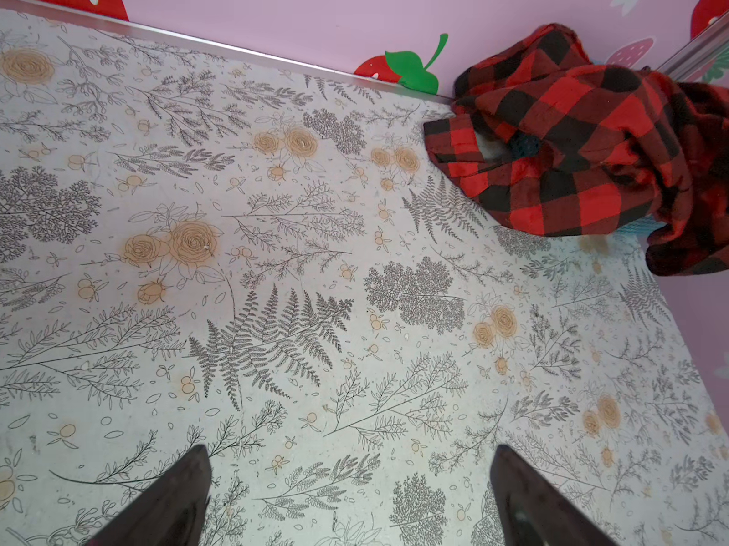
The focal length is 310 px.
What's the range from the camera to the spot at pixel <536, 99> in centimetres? About 37.5 cm.
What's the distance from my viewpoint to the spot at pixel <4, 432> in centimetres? About 19.3 cm from the camera.
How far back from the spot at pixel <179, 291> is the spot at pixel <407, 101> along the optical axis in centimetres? About 20.1 cm further away.
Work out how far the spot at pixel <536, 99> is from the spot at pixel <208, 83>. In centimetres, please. Around 38.1 cm, point to point.
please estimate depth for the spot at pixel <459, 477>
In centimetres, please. 29.5 cm from the camera.
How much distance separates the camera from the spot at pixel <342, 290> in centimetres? It's roughly 31.9 cm from the lens.
